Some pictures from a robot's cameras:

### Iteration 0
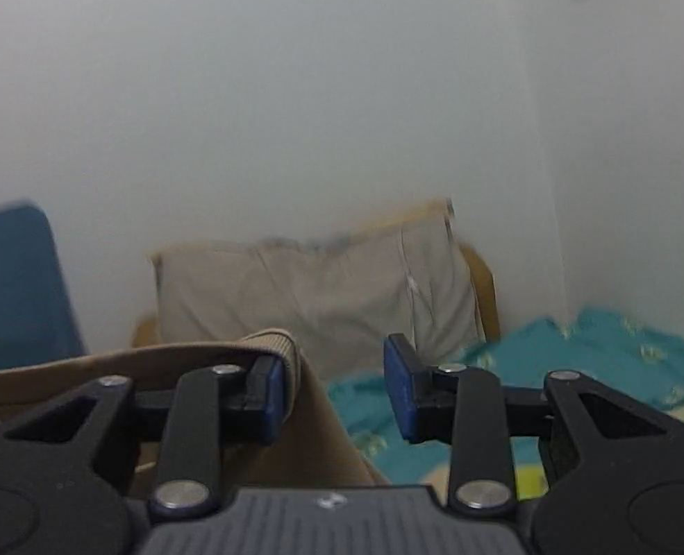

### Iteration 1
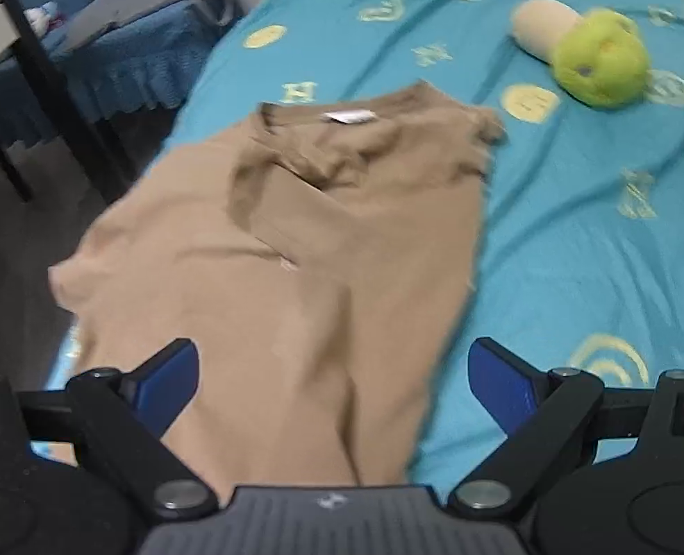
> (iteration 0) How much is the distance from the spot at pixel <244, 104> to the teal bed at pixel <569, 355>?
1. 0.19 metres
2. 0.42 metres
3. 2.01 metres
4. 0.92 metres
4.
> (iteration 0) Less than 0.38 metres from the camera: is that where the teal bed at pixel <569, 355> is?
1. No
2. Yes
1.
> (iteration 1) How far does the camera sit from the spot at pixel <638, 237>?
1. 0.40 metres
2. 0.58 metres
1.
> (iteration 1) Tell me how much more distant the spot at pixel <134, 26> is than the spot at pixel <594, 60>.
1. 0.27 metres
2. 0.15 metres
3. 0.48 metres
3.
